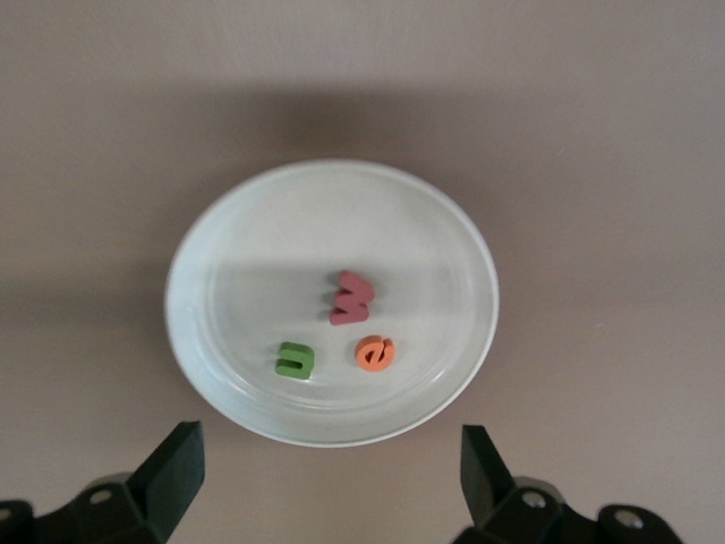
Of point column 14, row 154 and point column 61, row 366, the shallower in depth is point column 14, row 154.
The estimated depth of point column 24, row 482 from the camera is 33.3 centimeters.
In the depth comparison of point column 534, row 304 and point column 296, row 24, the closer one is point column 296, row 24.
Measured point to point, point column 61, row 366 and the beige plate at column 227, row 244 are 15.1 centimeters apart.
The image puts point column 53, row 104 at a depth of 22.4 centimeters.
From the lens, the beige plate at column 227, row 244 is about 25.6 centimeters away.
